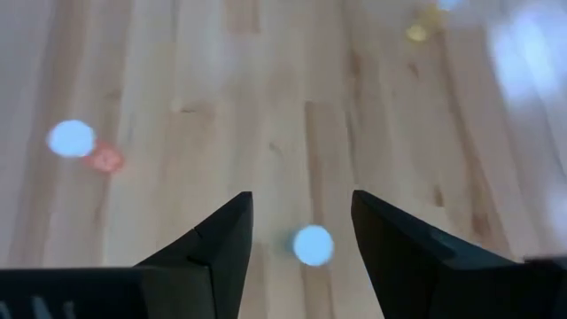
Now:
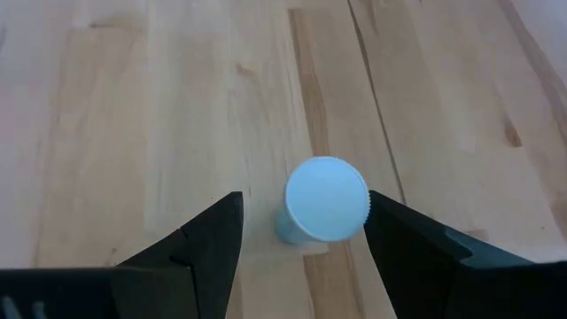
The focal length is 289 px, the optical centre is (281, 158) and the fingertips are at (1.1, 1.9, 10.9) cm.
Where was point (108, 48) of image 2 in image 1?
[193, 127]
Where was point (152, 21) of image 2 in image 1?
[219, 110]
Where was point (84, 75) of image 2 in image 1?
[180, 146]
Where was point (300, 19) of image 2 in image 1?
[311, 114]
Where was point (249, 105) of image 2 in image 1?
[276, 171]
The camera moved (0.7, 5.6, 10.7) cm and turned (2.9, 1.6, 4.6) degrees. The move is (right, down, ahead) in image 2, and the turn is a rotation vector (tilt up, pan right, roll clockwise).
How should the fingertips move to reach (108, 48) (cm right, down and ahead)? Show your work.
Same point in image 1: (193, 127)
Lens distortion: small
With the camera's turn undone = (193, 127) rotated by (-2.9, -1.6, -4.6) degrees = (183, 149)
Disparity in y = 149 - 48 = 101 px
Pixels from centre = 149 - 158 = -9 px
Depth = (focal length * move down - pixels from centre * move ahead) / disparity = (289 * 5.6 - (-9) * 10.7) / 101 = (1618.4 - (-96.3)) / 101 = 1714.7 / 101 = 17.0 cm
Right of the camera = (x - centre x) * depth / focal length = (108 - 281) * 17.0 / 289 = -10.2 cm
Down from the camera = (y - centre y) * depth / focal length = (48 - 158) * 17.0 / 289 = -6.5 cm
Offset = (right, down, depth) - fingertips = (-10.2, -6.5, 17.0) - (1.1, 1.9, 10.9) = (-11.3, -8.4, 6.1) cm
If I closed now, would that point be between the fingertips? no
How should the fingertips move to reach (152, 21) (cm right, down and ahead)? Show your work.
Same point in image 1: (219, 110)
Lens distortion: small
With the camera's turn undone = (219, 110) rotated by (-2.9, -1.6, -4.6) degrees = (208, 130)
Disparity in y = 130 - 21 = 109 px
Pixels from centre = 130 - 158 = -28 px
Depth = (focal length * move down - pixels from centre * move ahead) / disparity = (289 * 5.6 - (-28) * 10.7) / 109 = (1618.4 - (-299.6)) / 109 = 1918 / 109 = 17.6 cm
Right of the camera = (x - centre x) * depth / focal length = (152 - 281) * 17.6 / 289 = -7.9 cm
Down from the camera = (y - centre y) * depth / focal length = (21 - 158) * 17.6 / 289 = -8.3 cm
Offset = (right, down, depth) - fingertips = (-7.9, -8.3, 17.6) - (1.1, 1.9, 10.9) = (-9.0, -10.2, 6.7) cm
If I closed now, would that point be between the fingertips? no
